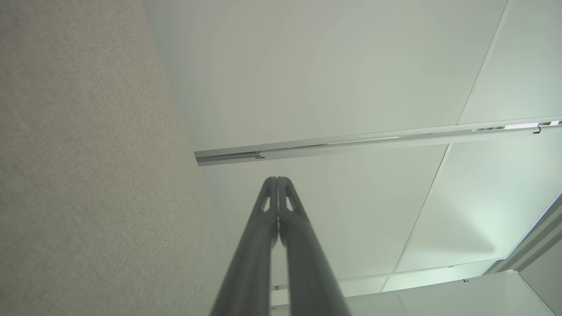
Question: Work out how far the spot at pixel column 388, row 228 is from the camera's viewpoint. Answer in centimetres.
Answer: 111.1 centimetres.

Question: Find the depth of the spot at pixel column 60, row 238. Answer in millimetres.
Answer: Its depth is about 144 millimetres.

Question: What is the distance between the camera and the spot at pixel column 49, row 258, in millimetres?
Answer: Somewhere near 134 millimetres.

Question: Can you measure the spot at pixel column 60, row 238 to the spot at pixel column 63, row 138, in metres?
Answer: About 0.073 metres apart.

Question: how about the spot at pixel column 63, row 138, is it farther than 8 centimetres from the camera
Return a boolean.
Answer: True

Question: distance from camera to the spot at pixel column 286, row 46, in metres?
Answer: It's roughly 0.597 metres from the lens.

